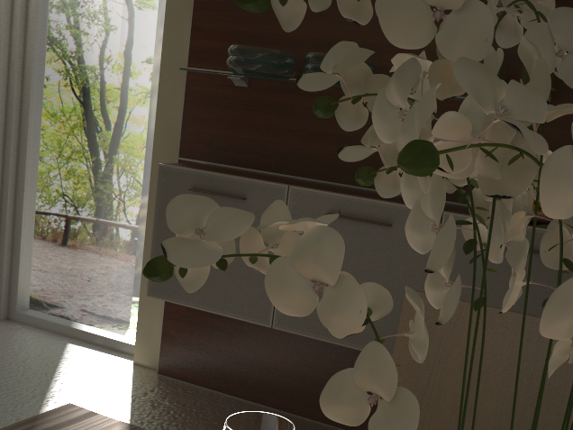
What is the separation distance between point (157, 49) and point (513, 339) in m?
2.97

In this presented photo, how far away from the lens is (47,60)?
4.26 m

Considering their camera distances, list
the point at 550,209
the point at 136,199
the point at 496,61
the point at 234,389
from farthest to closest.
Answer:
the point at 136,199
the point at 234,389
the point at 496,61
the point at 550,209

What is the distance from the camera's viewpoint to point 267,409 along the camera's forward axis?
139 inches

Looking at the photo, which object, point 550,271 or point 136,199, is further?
point 136,199

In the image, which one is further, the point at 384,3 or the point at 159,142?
the point at 159,142

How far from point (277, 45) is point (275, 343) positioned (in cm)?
129

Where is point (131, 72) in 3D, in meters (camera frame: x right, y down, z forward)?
(-0.76, -0.70, 4.01)

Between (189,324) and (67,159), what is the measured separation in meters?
1.16

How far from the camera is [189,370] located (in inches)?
148

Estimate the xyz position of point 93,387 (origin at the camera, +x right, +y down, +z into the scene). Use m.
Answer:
(-0.86, 0.77, 3.58)

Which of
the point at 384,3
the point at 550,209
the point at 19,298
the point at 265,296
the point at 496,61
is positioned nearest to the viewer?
the point at 550,209

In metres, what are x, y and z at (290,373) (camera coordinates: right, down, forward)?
(0.02, 0.70, 3.50)

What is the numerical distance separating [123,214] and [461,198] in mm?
3819

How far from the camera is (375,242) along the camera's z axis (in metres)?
2.92

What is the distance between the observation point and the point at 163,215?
11.0ft

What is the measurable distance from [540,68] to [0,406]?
3.29 m

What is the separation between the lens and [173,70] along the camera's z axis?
148 inches

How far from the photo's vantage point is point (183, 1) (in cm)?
370

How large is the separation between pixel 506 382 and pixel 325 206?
1.72 m

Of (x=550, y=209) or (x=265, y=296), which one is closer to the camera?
(x=550, y=209)

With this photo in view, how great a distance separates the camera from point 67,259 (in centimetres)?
428

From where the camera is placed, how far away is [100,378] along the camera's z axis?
146 inches
